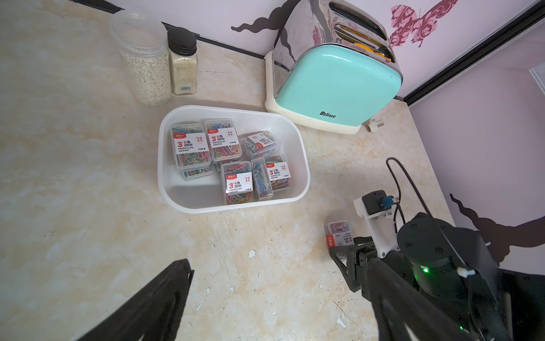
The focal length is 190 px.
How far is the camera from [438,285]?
0.197 metres

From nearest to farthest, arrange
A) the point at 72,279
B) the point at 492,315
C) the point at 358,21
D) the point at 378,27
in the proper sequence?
the point at 492,315 < the point at 72,279 < the point at 358,21 < the point at 378,27

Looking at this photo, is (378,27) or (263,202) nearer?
(263,202)

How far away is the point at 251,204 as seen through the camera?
0.288 meters

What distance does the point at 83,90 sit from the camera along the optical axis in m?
0.310

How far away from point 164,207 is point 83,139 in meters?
0.154

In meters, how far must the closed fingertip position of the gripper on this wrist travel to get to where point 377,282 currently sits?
0.048

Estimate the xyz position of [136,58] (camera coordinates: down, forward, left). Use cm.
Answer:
(-13.6, 26.0, 18.9)

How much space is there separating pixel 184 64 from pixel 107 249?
0.278 meters

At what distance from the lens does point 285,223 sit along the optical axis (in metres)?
0.370

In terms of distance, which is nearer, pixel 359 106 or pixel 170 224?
pixel 170 224

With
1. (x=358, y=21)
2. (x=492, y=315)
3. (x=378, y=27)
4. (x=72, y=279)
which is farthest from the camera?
(x=378, y=27)

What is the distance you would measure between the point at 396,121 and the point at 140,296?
0.789 metres

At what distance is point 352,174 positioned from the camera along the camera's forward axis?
1.612 feet

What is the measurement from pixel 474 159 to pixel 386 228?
596mm

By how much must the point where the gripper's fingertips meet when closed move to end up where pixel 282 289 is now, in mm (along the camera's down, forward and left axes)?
(150, 230, -13)

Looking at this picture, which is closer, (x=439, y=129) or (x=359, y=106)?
(x=359, y=106)

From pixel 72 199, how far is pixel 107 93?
17.1 centimetres

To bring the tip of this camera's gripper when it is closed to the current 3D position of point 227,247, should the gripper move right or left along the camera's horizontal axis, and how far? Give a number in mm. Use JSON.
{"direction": "left", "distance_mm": 77}

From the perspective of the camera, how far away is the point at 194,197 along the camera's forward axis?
0.318 meters

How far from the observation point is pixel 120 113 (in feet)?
1.053

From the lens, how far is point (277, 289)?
323 mm

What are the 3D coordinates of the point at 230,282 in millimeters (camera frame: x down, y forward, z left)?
(173, 300, 69)

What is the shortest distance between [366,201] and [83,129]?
17.98 inches

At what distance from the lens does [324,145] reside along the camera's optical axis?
487 mm

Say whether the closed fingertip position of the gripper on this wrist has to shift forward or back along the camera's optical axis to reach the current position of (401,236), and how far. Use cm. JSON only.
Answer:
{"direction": "forward", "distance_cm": 13.4}

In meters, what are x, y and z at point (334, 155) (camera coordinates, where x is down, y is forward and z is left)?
(-0.021, 0.488, -0.154)
